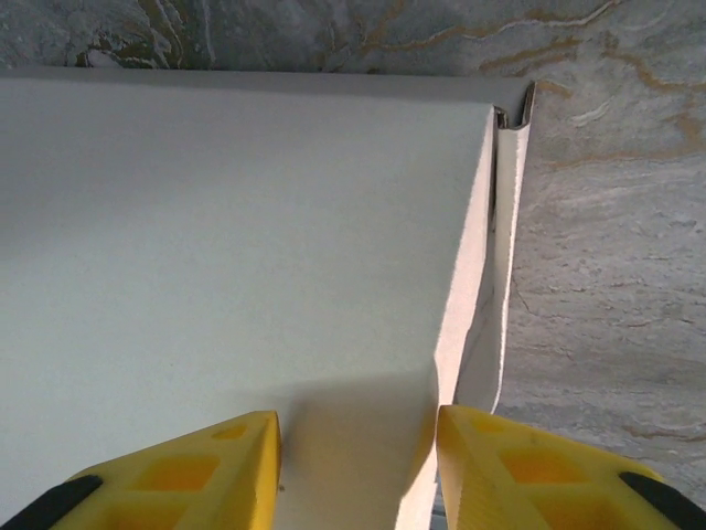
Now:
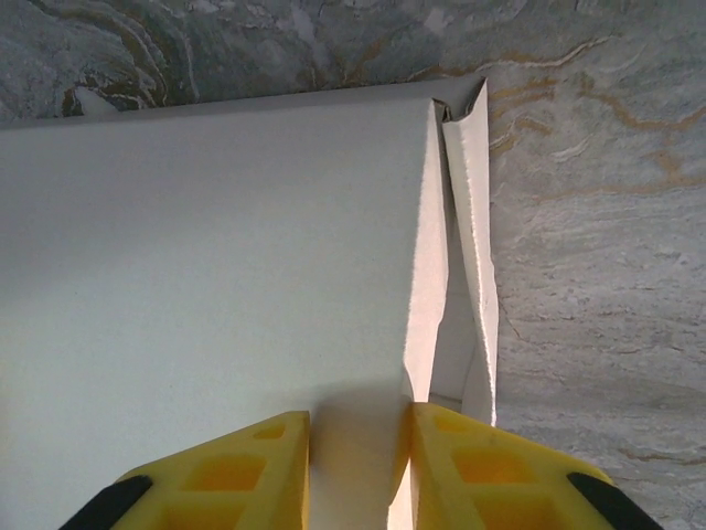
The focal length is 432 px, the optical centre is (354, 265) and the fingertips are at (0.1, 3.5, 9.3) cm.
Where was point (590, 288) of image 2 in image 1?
[603, 259]
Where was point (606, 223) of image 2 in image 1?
[622, 190]
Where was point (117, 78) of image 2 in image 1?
[131, 41]
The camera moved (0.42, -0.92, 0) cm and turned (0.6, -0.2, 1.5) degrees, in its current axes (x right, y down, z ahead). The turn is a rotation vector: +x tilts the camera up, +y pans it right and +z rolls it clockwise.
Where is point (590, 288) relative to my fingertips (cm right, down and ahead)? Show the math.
Same point in image 1: (603, 259)
Lens distortion: small
Without the rotation = (603, 259) rotated by (-0.6, 0.2, -1.5) degrees = (605, 257)
Disparity in y = 257 - 288 = -31 px
Pixels from centre = 257 - 265 = -8 px
Depth = (focal length · move down - pixels from centre · move ahead) / disparity = (432 · (-0.92) - (-8) · 0) / (-31) = (-397.44 - 0) / (-31) = -397.44 / (-31) = 12.8 cm
Right of the camera = (x - centre x) · depth / focal length = (590 - 354) · 12.8 / 432 = 7.0 cm
Down from the camera = (y - centre y) · depth / focal length = (288 - 265) · 12.8 / 432 = 0.7 cm
From the fingertips = (right, down, depth) - fingertips = (7.0, 0.7, 12.8) - (0.1, 3.5, 9.3) = (6.9, -2.8, 3.5) cm
Would closing now pinch that exact spot? no
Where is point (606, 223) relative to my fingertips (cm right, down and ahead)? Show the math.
Same point in image 1: (622, 190)
Lens distortion: small
Without the rotation = (622, 190) rotated by (-0.6, 0.2, -1.5) degrees = (622, 187)
Disparity in y = 187 - 223 = -36 px
Pixels from centre = 187 - 265 = -78 px
Depth = (focal length · move down - pixels from centre · move ahead) / disparity = (432 · (-0.92) - (-78) · 0) / (-36) = (-397.44 - 0) / (-36) = -397.44 / (-36) = 11.0 cm
Right of the camera = (x - centre x) · depth / focal length = (606 - 354) · 11.0 / 432 = 6.4 cm
Down from the camera = (y - centre y) · depth / focal length = (223 - 265) · 11.0 / 432 = -1.1 cm
From the fingertips = (right, down, depth) - fingertips = (6.4, -1.1, 11.0) - (0.1, 3.5, 9.3) = (6.3, -4.6, 1.7) cm
Would closing now pinch that exact spot? no
